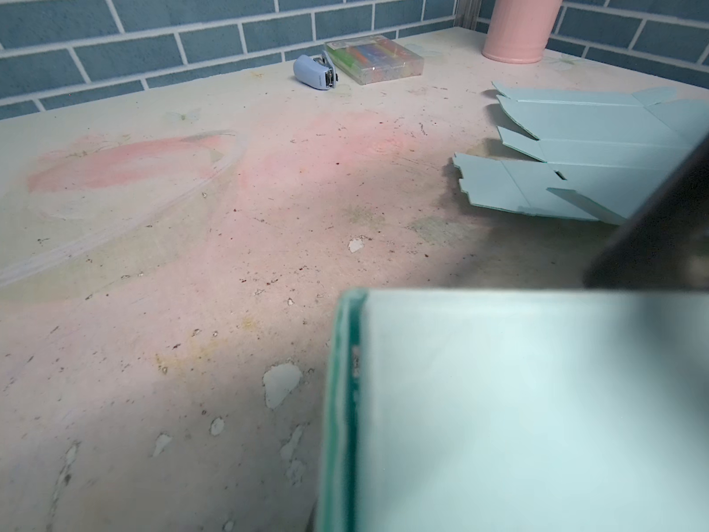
From where the camera sits, does point (585,467) lie nearer than point (57,91)? Answer yes or no.
yes
Say the depth of point (8,145). Spell it out.
thirty-two centimetres
Can you tell me whether point (7,145) or point (345,228) is closer to the camera?
point (345,228)
